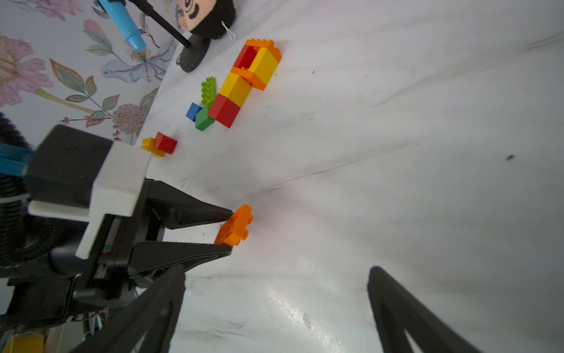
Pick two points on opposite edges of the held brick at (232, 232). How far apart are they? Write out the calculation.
Real size: about 3.5 cm
Edge pixels: (222, 244), (251, 214)
Size in the image = sqrt((251 - 222)^2 + (244 - 214)^2) = 42 px
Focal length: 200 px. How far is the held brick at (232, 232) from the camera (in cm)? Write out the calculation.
Depth = focal length * real size / size in the image = 200 * 3.5 / 42 = 16.7 cm
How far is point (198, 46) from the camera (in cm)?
48.2
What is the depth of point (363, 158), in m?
0.197
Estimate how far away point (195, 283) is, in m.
0.289
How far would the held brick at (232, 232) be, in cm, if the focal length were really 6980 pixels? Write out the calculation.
Depth = focal length * real size / size in the image = 6980 * 3.5 / 42 = 581.7 cm
